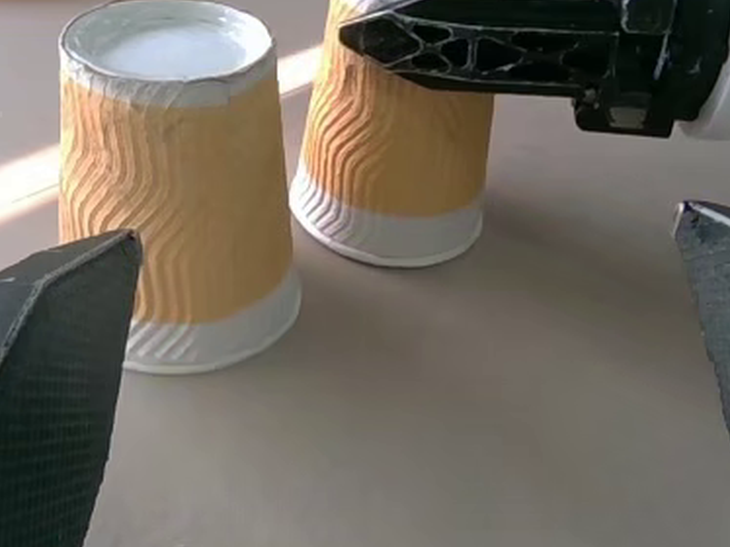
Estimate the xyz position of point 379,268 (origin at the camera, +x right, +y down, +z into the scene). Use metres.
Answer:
(0.005, -0.002, 0.285)

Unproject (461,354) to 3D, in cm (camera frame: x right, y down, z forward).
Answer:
(3.1, 2.6, 25.5)

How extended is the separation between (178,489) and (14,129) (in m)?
0.20

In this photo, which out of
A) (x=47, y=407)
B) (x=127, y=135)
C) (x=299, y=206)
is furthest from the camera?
(x=299, y=206)

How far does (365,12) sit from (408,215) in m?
0.07

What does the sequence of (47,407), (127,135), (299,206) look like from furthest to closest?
(299,206), (127,135), (47,407)

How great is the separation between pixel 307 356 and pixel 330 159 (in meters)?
0.07

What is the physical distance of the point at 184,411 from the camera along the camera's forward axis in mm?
221

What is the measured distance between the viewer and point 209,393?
22.8cm

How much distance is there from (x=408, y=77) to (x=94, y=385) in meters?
0.16

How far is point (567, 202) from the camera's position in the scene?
0.33m

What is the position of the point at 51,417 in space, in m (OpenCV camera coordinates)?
(-0.029, 0.013, 0.073)

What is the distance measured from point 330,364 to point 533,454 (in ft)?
0.21

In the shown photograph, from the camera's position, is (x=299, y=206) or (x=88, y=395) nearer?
(x=88, y=395)

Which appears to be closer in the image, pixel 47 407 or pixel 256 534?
pixel 47 407

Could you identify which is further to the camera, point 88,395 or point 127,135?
point 127,135

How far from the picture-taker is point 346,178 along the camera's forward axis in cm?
26.3

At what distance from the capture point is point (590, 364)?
0.26 meters

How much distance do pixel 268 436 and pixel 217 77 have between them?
10.0cm

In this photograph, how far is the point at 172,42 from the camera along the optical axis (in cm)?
20.0

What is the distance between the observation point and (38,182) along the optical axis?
299 millimetres

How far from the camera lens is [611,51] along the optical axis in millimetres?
204

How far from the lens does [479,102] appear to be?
0.813ft
